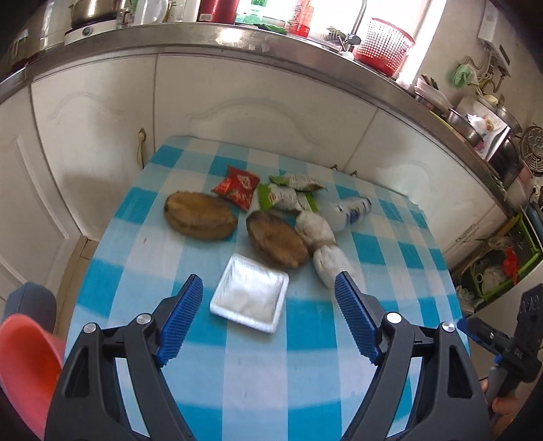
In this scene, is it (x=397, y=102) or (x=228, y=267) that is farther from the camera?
(x=397, y=102)

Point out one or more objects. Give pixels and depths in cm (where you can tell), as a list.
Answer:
- white bottle [346, 212]: 26.1 cm
- flat white tray [249, 297]: 18.6 cm
- red wrapper [238, 187]: 26.8 cm
- pink bucket [24, 360]

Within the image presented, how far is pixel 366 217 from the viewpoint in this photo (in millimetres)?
339

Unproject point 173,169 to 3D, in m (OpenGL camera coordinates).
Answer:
(-0.142, 0.079, -0.282)

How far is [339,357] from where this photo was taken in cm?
17.0

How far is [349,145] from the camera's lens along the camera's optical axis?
37.6 cm

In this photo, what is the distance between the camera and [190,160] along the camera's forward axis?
0.30 metres

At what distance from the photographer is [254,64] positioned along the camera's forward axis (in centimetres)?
25.8

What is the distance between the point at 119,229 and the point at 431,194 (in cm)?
71.2

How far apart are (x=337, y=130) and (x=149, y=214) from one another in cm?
34.4

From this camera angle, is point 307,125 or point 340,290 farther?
point 307,125

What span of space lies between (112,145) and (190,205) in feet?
1.04

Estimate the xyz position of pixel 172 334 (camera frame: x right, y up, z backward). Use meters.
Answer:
(-0.039, -0.046, -0.069)

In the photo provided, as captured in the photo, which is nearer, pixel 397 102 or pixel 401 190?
pixel 397 102

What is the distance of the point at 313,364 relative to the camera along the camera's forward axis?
16.2cm

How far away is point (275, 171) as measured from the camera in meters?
0.35

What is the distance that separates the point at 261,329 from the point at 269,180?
0.23 metres

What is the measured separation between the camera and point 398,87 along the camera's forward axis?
65.5 cm
